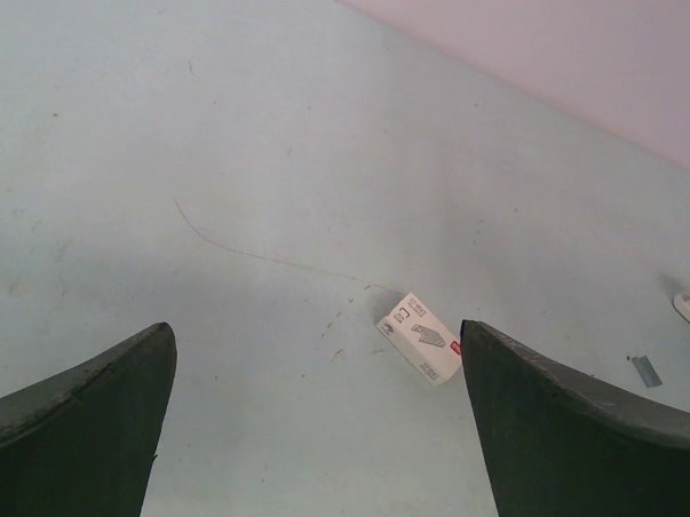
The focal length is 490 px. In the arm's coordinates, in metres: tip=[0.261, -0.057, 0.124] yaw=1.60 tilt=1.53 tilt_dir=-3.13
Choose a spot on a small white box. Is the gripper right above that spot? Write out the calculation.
Small white box: at (415, 332)
Where the gripper would land: (223, 452)
Gap right in the picture ≈ 0.107 m
Gap up in the picture ≈ 0.082 m
Picture right, in the arm's axes = (cos(yaw), sin(yaw)) = (cos(1.60), sin(1.60)) = (-0.029, 1.000)
Picture up, in the arm's axes = (-sin(yaw), cos(yaw)) = (-1.000, -0.029)
Move = gap right · picture right + gap up · picture up = 0.107 · (-0.029, 1.000) + 0.082 · (-1.000, -0.029) = (-0.085, 0.105) m
New position = tip + move = (0.261, -0.057) + (-0.085, 0.105) = (0.176, 0.048) m
Length of the move = √((-0.085)² + 0.105²) = 0.135 m
Lined up (within 0.02 m)? 0.135 ≥ 0.02, so no
